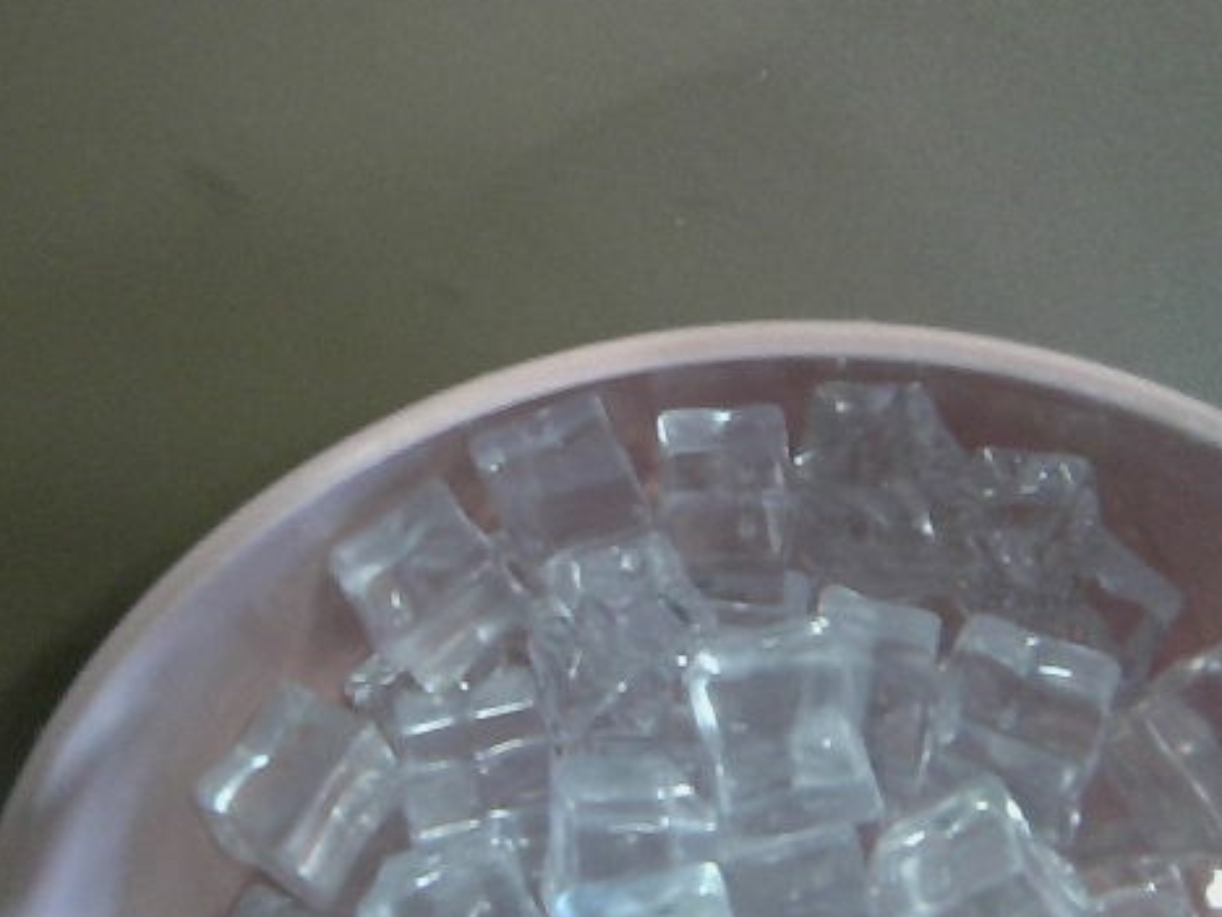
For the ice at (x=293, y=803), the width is 1.0 inches.
